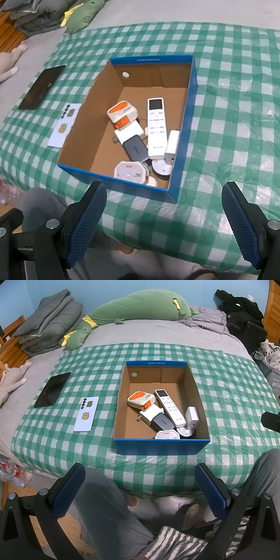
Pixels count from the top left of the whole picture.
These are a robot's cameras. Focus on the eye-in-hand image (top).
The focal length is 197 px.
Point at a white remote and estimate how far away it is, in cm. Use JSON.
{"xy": [157, 127], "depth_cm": 42.8}
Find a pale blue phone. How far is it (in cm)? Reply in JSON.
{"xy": [63, 127], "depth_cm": 53.5}
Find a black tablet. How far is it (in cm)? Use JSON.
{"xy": [42, 87], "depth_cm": 68.9}
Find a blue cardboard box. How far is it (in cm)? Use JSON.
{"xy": [115, 181], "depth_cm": 30.7}
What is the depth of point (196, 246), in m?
0.32
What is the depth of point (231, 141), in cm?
40.7
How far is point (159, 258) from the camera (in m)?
0.69
